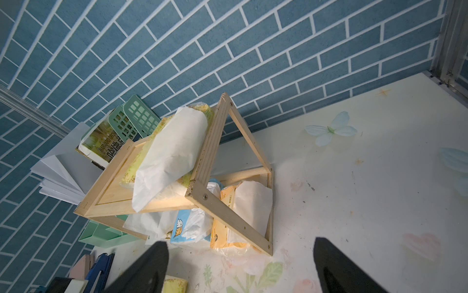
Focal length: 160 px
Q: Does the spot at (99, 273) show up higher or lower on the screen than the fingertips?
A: lower
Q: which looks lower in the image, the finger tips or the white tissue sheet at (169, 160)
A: the finger tips
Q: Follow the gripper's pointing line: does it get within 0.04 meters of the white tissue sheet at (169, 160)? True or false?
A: false
